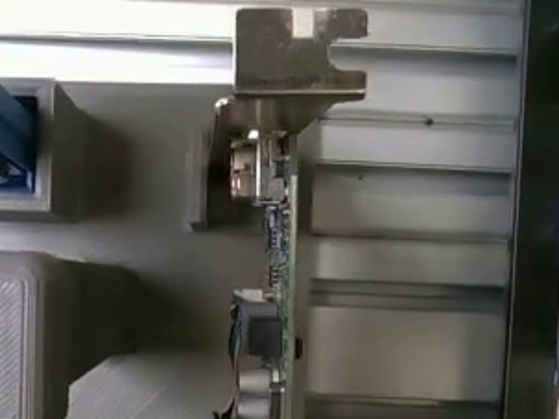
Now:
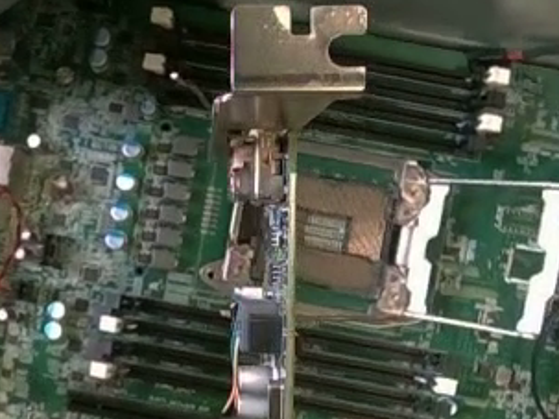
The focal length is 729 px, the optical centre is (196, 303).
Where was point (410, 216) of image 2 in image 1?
out of view
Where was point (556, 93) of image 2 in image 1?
out of view
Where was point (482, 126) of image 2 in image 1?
out of view
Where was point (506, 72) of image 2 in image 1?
out of view
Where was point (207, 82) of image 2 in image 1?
out of view
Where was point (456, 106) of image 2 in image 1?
out of view
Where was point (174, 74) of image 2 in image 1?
out of view
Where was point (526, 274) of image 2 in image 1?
out of view
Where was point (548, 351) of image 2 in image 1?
out of view
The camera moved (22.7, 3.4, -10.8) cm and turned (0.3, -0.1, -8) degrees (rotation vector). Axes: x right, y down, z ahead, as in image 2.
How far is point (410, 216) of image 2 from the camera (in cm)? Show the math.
In image 1: out of view, so can't triangulate
Estimated depth: about 32.0 cm
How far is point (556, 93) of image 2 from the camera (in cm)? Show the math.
In image 1: out of view, so can't triangulate
Estimated depth: about 32.0 cm
